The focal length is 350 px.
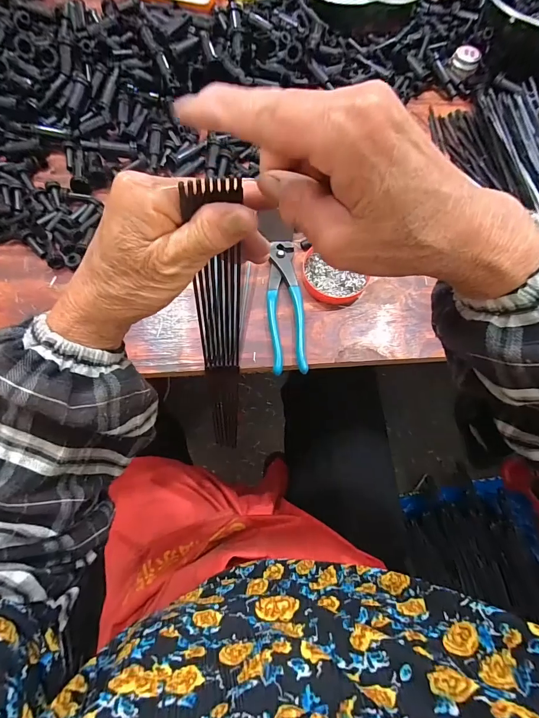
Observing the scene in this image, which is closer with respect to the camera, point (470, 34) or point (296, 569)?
point (296, 569)

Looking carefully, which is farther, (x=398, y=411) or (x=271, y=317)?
(x=398, y=411)

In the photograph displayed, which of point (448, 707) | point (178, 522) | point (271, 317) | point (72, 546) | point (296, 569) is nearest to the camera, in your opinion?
point (448, 707)

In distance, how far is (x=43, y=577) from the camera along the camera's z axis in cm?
21.7

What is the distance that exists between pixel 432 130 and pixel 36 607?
70.4 centimetres

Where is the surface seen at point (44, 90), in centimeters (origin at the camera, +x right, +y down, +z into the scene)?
(-30.5, -36.4, 47.3)

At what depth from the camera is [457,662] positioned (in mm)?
193

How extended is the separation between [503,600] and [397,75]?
114.5cm

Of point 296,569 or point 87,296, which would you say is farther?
point 296,569

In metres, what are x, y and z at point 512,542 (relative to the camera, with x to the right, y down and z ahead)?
(0.619, 0.470, 0.890)

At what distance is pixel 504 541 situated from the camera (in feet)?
2.952

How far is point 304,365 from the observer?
372 millimetres

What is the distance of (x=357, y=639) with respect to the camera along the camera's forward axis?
0.205 m

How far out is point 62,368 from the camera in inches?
7.96

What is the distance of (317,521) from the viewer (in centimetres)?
48.3

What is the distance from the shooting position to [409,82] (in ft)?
1.765

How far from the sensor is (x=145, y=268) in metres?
0.192

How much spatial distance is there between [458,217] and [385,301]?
0.271 meters

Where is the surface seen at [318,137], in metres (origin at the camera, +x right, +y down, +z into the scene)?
(0.019, -0.086, 0.136)

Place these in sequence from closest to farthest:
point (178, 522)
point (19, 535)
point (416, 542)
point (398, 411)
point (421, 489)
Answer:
point (19, 535), point (178, 522), point (416, 542), point (421, 489), point (398, 411)

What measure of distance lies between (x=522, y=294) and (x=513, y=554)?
3.348 ft

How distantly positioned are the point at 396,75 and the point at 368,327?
428 mm

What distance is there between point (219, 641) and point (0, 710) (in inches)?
4.31
